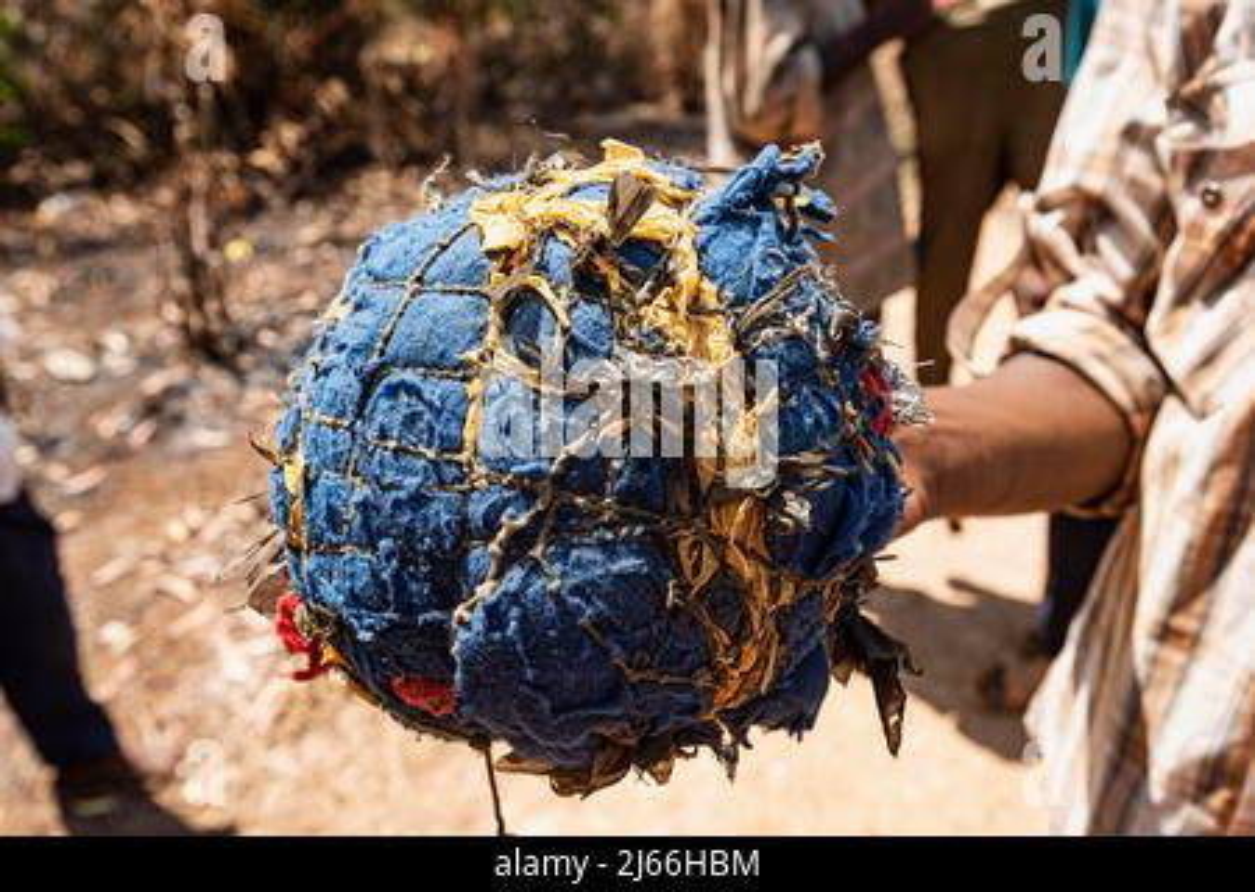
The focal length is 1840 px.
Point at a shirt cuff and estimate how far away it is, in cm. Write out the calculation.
Location: (1105, 374)
Opposite edges: (1069, 308), (1136, 497)
Span in pixels = sqrt((1136 - 1069)^2 + (497 - 308)^2) = 201 px
Actual span ≈ 11.0 cm
Distance = focal length * actual span / span in pixels = 1840 * 11.0 / 201 = 100.7 cm
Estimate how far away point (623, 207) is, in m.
0.767
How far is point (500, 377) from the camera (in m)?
0.762
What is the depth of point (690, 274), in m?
0.779
